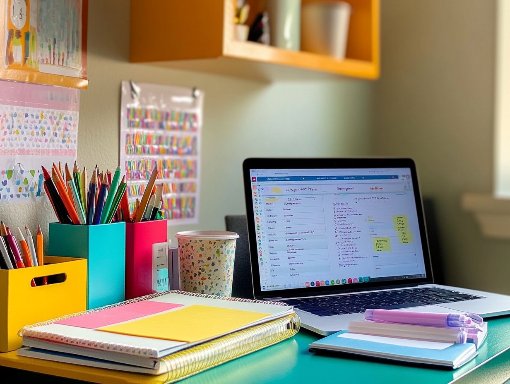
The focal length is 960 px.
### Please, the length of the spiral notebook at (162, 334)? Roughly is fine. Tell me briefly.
My estimate is 27 cm.

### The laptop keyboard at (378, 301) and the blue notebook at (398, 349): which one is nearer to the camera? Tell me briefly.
The blue notebook is closer.

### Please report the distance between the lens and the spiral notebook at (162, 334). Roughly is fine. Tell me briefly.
Somewhere near 92 cm.

